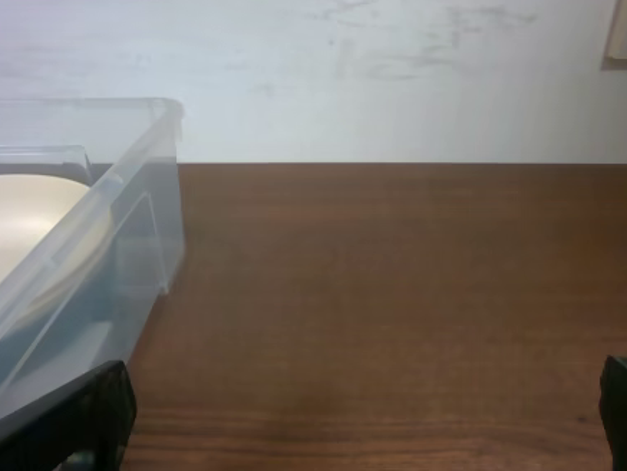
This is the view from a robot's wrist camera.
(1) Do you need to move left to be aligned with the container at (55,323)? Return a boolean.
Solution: true
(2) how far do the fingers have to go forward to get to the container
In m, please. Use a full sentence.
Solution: The approach-axis offset between the TCP and the container is 0.110 meters.
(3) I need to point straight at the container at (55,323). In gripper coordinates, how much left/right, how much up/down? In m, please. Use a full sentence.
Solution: To line the gripper up with the container at (55,323) in its own frame, it should move 0.148 meters left and 0.071 meters down.
